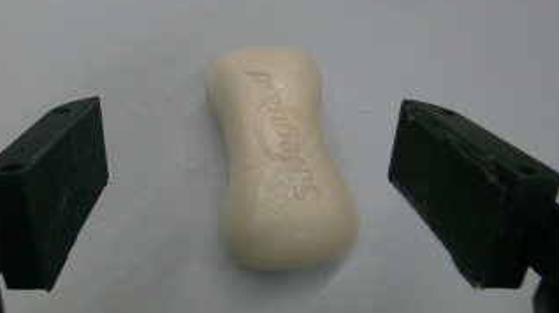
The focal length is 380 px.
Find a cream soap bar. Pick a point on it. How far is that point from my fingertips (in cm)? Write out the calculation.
Where the fingertips would meet: at (242, 113), depth ≈ 10.8 cm
Cream soap bar: at (283, 159), depth ≈ 14.1 cm
Ahead = object depth - fingertip depth = 14.1 - 10.8 = 3.3 cm
Right of the fingertips ≈ 1.7 cm
Down from the fingertips ≈ 1.5 cm
Straight-line distance = √(ahead² + right² + down²) = √(3.3² + 1.7² + 1.5²) = 4.0 cm
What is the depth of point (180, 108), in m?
0.18
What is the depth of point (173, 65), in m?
0.20
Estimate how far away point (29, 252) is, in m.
0.07
